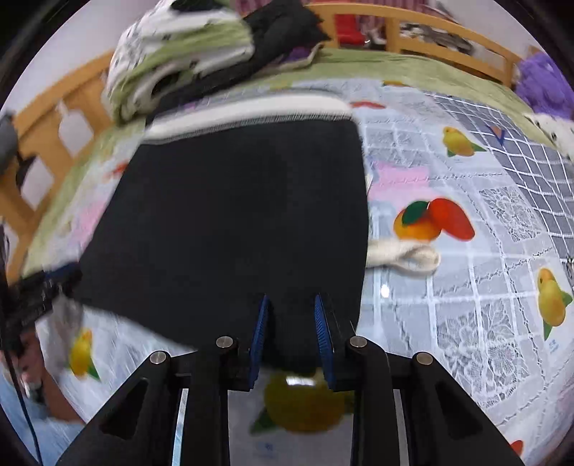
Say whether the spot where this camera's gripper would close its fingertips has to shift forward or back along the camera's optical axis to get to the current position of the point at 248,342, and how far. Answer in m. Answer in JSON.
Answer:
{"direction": "back", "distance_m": 0.050}

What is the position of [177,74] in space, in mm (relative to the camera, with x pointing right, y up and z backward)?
(-321, 480, -423)

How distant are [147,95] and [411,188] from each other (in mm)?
748

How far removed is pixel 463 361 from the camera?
0.323 feet

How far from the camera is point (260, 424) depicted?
0.102m

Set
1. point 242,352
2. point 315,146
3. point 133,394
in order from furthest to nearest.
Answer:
1. point 315,146
2. point 242,352
3. point 133,394

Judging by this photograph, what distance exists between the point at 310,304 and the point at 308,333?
1.7 centimetres

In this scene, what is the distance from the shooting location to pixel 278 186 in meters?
0.159

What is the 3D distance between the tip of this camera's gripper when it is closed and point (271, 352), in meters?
0.031

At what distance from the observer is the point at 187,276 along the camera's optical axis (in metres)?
0.152

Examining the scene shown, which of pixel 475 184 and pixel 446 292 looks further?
pixel 475 184

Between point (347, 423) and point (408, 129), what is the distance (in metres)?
0.330

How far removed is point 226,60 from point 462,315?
697mm

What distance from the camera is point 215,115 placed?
214mm

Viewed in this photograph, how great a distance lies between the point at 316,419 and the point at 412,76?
740 millimetres

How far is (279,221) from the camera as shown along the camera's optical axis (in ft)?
0.491

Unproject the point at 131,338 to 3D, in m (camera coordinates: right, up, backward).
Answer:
(-0.140, -0.083, -0.145)

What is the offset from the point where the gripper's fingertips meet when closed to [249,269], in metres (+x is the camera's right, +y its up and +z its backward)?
(-0.027, 0.020, -0.011)

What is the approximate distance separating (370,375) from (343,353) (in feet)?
0.052

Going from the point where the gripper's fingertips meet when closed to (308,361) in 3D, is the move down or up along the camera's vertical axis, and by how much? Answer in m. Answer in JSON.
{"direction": "down", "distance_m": 0.030}

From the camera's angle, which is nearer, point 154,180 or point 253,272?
point 253,272

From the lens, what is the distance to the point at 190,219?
6.76 inches

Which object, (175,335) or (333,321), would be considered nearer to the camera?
(333,321)

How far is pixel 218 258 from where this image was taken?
0.498ft

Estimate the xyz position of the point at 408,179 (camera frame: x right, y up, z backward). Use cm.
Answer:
(12.1, 6.6, -19.8)

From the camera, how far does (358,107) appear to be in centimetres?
28.3

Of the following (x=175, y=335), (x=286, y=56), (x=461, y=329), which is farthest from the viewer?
(x=286, y=56)
